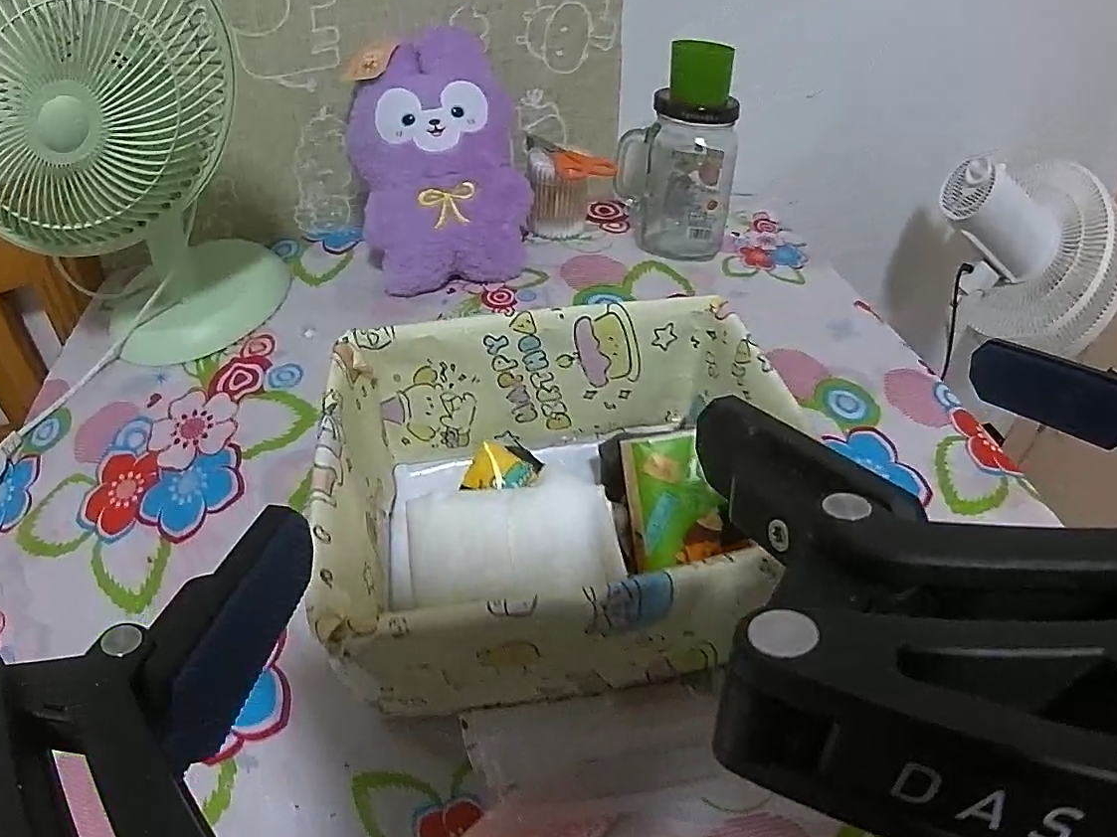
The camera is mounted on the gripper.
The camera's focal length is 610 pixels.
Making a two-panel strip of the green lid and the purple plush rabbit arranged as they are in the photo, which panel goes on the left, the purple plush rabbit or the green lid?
the purple plush rabbit
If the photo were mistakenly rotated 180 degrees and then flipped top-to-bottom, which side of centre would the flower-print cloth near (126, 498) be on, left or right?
right
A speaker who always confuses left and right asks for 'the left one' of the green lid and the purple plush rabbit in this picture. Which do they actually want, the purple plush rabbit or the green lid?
the green lid
